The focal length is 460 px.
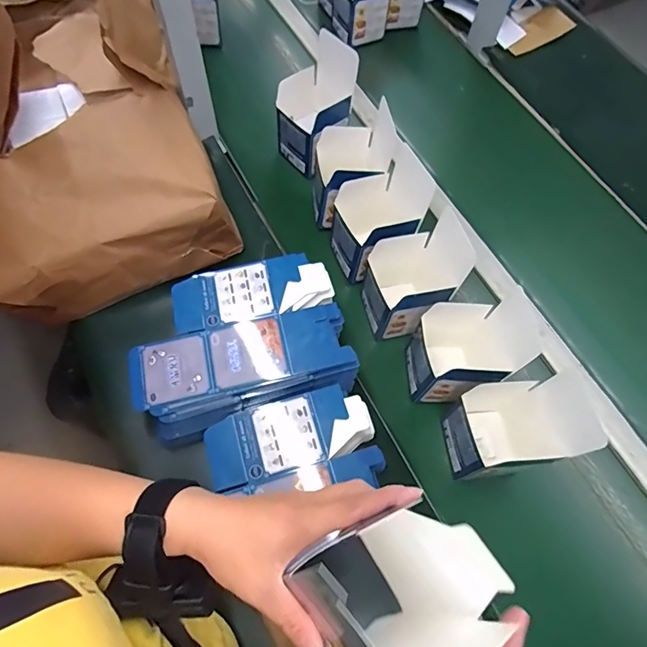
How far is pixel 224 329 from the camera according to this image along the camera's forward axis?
55.8 centimetres

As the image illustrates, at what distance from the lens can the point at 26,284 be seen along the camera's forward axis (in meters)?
0.558

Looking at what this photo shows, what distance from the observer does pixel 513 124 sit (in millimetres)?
828

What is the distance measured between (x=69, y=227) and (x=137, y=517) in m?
0.393

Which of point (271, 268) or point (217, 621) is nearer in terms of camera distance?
point (217, 621)

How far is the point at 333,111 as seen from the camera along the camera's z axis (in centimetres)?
66.9

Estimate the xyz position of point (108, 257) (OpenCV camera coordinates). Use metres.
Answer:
(-0.271, -0.083, 0.577)

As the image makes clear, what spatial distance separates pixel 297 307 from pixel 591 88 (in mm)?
770

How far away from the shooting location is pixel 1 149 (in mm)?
598

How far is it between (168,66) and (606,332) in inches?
31.59

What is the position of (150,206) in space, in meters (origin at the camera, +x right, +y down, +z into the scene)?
(-0.217, -0.146, 0.575)

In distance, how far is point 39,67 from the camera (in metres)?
0.792

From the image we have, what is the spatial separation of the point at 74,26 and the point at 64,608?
2.578 ft

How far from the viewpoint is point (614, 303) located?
0.746 metres

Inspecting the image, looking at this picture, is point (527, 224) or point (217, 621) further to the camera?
point (527, 224)

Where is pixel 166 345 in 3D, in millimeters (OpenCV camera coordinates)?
(-188, 26, 548)

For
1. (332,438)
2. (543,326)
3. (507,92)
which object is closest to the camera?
(332,438)

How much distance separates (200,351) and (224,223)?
7.30 inches

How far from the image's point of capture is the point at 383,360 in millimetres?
647

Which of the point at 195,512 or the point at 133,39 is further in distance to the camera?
the point at 133,39

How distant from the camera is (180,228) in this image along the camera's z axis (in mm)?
588

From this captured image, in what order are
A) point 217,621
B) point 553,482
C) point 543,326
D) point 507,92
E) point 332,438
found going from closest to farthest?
point 217,621 → point 332,438 → point 553,482 → point 543,326 → point 507,92

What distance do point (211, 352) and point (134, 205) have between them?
0.698ft
